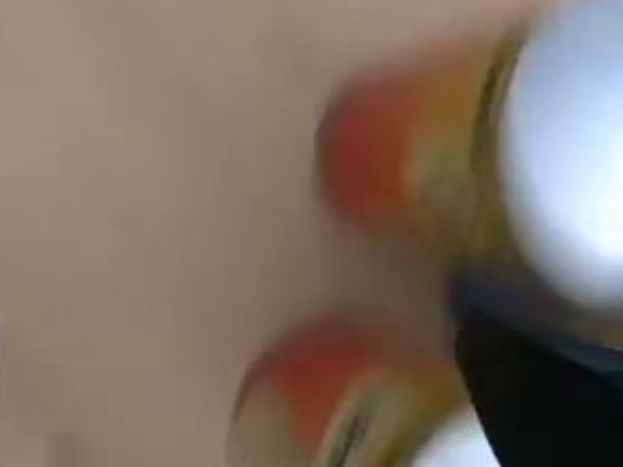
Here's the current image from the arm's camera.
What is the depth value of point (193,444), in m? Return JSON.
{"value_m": 0.221}
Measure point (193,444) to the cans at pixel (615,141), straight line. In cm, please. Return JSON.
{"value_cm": 14.8}
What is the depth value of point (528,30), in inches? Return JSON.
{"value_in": 6.0}
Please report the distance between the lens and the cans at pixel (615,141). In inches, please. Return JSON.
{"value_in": 6.2}
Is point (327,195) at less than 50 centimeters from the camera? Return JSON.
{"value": true}
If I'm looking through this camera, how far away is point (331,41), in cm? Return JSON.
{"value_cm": 23.5}
